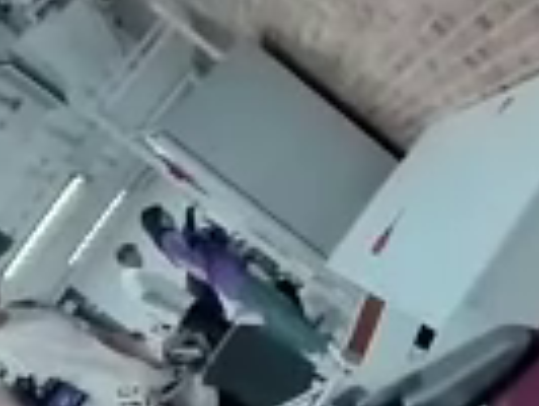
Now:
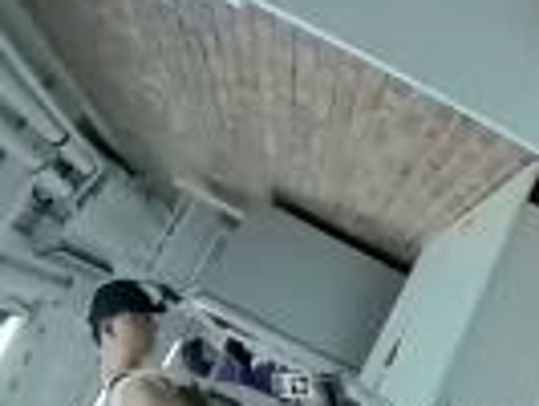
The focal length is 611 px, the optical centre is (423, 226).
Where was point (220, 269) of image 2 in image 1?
[186, 115]
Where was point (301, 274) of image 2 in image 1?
[279, 135]
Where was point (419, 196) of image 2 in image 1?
[446, 62]
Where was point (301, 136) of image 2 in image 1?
out of view
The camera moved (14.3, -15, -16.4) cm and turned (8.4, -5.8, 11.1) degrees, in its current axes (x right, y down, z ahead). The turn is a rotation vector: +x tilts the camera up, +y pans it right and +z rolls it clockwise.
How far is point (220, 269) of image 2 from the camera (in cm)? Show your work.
Match in image 1: (186, 115)
Lens distortion: too large to triangulate
Depth ≈ 254.9 cm
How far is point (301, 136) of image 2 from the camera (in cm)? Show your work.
Match in image 1: out of view, so can't triangulate
Depth ≈ 188.6 cm
